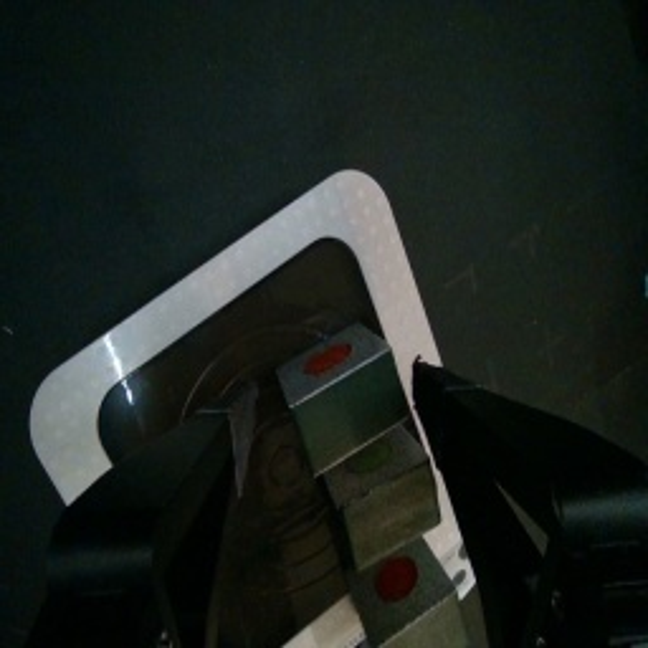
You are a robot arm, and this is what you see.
The camera's distance to the spot at pixel (213,92) comes out to 6.4 inches.
The range from the camera to the spot at pixel (158,94) is 6.2 inches.
The distance from the camera to the spot at pixel (115,64) is 6.0 inches.
Measured in 3D, the distance from the spot at pixel (213,92) to the spot at pixel (282,251) is 2.2 inches.
Relative to the camera, the spot at pixel (8,231) sits at a depth of 6.0 inches.
Taking depth into account, the spot at pixel (332,56) and the spot at pixel (158,94) are 2.9 inches apart.
The direct distance between the spot at pixel (8,231) and the spot at pixel (115,64) works out to 2.5 inches.
